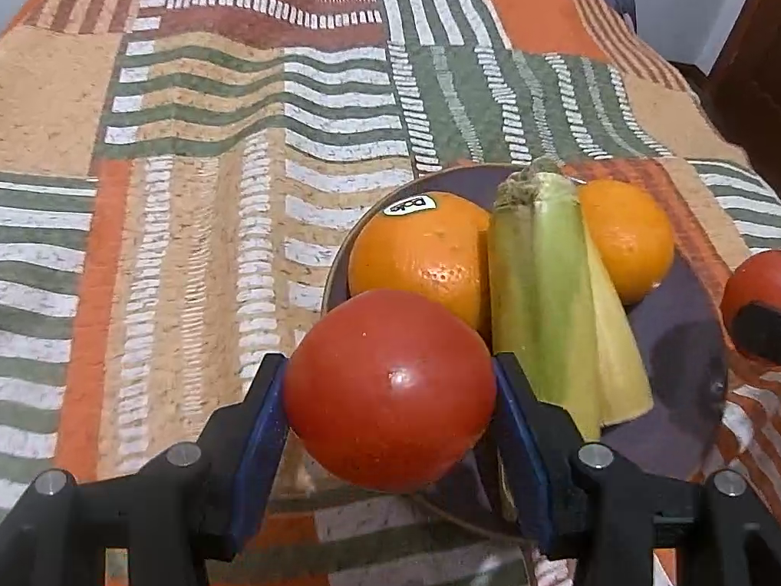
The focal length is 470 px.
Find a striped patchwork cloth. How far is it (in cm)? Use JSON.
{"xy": [124, 215], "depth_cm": 22.6}
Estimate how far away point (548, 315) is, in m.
0.135
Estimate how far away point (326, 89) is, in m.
0.297
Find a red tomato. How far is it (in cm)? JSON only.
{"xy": [389, 385], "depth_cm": 9.0}
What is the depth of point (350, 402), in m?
0.090
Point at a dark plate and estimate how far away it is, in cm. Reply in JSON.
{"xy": [679, 336], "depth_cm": 20.2}
